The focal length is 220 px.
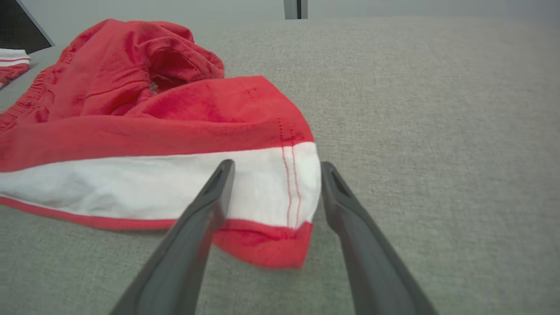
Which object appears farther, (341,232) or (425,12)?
(425,12)

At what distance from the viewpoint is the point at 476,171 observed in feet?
0.39

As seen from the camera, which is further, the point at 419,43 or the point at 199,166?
the point at 419,43

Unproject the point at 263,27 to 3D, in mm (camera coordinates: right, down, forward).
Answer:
(-21, -181, 301)

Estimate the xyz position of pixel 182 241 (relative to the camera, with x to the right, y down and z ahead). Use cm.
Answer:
(-3.0, 2.7, 6.5)

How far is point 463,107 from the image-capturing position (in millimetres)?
152

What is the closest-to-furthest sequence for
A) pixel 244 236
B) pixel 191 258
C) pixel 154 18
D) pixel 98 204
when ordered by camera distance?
pixel 191 258 → pixel 244 236 → pixel 98 204 → pixel 154 18

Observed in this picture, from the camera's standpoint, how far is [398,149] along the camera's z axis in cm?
13.4

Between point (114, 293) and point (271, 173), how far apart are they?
10.0 centimetres

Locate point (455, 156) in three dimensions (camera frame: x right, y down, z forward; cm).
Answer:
(10.8, 0.1, 12.6)

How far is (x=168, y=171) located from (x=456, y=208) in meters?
0.15

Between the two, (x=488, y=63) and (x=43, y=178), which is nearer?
(x=43, y=178)

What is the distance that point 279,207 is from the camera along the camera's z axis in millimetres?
99

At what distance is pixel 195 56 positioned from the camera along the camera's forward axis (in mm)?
177

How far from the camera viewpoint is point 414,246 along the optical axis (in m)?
0.10

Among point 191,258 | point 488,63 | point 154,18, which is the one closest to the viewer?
point 191,258

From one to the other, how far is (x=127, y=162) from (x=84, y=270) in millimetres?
64

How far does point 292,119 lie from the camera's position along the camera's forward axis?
116 millimetres

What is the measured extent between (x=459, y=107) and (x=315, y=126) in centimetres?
10.8

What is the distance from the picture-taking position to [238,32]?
297 millimetres

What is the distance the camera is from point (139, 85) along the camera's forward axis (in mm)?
146

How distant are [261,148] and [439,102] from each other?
14.3cm

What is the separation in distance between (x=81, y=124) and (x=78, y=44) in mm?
182
